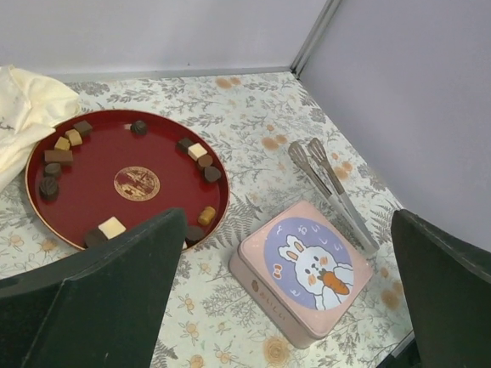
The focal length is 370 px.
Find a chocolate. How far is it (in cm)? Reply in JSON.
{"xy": [47, 185], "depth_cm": 51.3}
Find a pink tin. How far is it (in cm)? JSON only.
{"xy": [298, 266], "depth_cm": 57.2}
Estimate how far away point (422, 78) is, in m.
0.867
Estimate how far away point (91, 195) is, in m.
0.548
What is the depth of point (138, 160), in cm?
62.6
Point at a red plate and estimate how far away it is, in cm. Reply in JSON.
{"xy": [131, 177], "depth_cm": 59.9}
